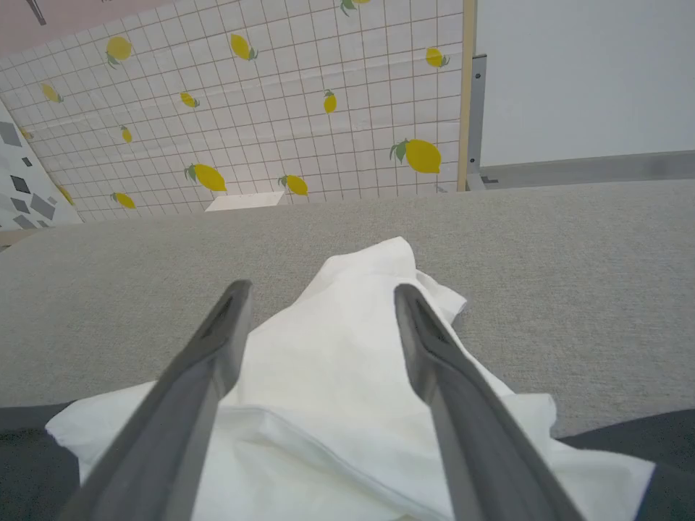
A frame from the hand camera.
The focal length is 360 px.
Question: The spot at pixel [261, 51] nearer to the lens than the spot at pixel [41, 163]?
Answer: yes

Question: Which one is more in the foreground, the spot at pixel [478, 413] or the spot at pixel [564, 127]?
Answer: the spot at pixel [478, 413]

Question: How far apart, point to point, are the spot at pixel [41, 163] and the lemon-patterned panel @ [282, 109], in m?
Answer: ~0.828 m

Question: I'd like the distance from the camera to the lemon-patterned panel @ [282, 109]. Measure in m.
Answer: ~0.834 m

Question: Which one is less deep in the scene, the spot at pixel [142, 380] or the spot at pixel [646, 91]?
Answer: the spot at pixel [142, 380]

